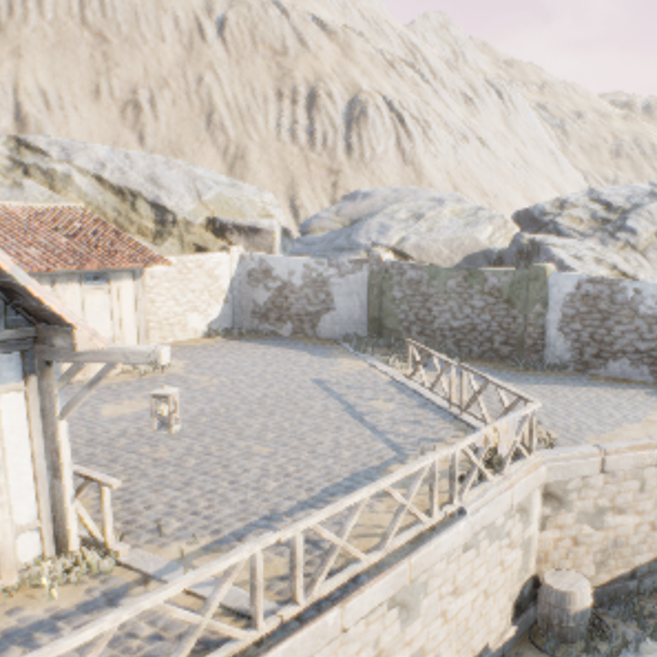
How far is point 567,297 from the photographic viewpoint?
20943 millimetres

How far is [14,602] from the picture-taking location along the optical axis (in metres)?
8.85

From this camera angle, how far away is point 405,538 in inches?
378

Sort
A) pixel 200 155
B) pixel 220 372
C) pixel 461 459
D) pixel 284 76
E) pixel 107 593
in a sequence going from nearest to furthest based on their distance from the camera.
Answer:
pixel 107 593
pixel 461 459
pixel 220 372
pixel 200 155
pixel 284 76

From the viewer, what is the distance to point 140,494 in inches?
477

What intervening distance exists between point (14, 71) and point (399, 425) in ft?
155

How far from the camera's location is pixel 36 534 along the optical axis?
373 inches

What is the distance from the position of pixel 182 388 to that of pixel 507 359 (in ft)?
33.1

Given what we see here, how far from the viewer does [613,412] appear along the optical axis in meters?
16.3

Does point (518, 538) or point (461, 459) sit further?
point (461, 459)

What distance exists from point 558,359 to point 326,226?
45.5ft

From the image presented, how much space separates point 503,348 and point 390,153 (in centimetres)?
3449

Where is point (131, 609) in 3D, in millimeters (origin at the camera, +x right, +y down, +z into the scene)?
(-1634, 2440, 6330)

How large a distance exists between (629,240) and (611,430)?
45.5 ft

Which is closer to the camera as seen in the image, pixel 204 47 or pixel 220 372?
pixel 220 372

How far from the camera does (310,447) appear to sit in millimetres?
14244

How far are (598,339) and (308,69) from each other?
46.7 metres

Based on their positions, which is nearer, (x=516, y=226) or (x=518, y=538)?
(x=518, y=538)

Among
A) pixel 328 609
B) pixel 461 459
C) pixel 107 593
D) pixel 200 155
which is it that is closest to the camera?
pixel 328 609

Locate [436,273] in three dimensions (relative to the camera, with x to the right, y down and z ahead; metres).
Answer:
(3.82, -1.83, 23.95)

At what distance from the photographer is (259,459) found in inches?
538

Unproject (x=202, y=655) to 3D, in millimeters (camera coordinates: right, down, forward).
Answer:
(-1263, 3445, 7517)

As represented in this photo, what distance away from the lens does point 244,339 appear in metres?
26.8
